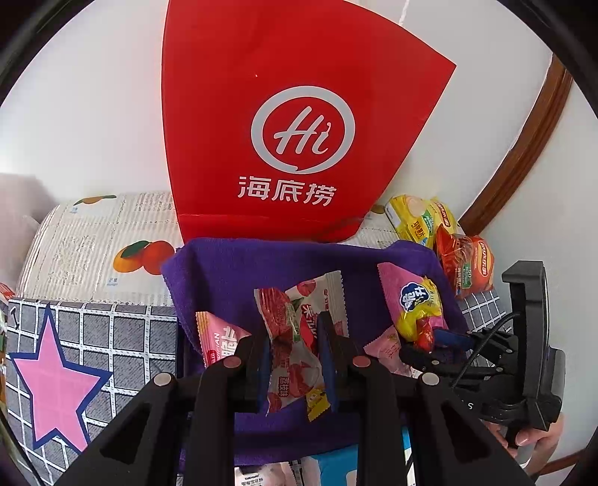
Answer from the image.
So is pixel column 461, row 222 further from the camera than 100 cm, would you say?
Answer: No.
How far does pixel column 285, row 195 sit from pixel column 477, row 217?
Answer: 59.7 cm.
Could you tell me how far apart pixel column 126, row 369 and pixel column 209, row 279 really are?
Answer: 13.1 cm.
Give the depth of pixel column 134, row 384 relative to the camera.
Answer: 15.2 cm.
